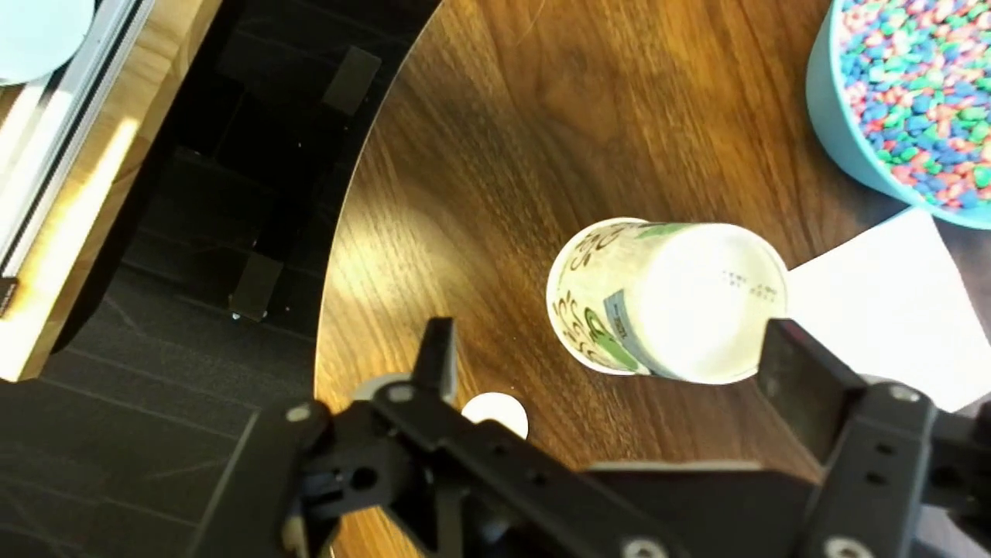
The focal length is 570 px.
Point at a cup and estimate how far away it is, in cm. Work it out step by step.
Location: (669, 289)
Opposite edges: (660, 376), (672, 223)
Span in pixels = √((672 - 660)² + (376 - 223)²) = 153 px
Physical span ≈ 5.9 cm
Distance from the camera = focal length · physical span / span in pixels = 570 · 5.9 / 153 = 22.0 cm
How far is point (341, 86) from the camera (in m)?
1.260
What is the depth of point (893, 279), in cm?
33.9
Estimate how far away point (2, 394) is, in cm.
127.0
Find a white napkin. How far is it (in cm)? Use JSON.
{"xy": [879, 301], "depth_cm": 33.8}
